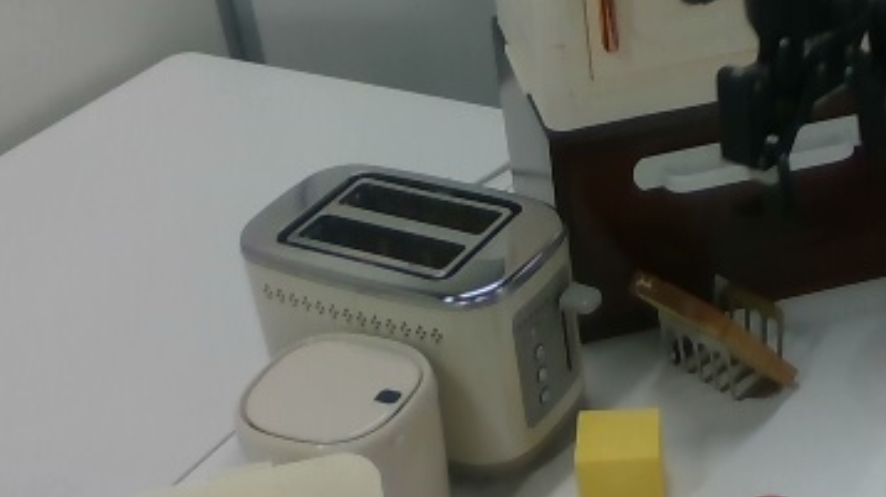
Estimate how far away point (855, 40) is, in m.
0.902
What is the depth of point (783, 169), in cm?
90.8
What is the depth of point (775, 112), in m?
0.902
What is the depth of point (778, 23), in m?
0.868
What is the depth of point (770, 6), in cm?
86.5
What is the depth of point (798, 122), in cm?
89.4
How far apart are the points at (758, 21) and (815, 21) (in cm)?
3.6
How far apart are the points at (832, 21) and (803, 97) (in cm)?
5.2
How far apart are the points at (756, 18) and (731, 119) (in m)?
0.061
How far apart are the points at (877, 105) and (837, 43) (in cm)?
7.1
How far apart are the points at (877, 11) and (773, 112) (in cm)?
9.8
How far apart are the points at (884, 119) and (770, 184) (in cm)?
10.0
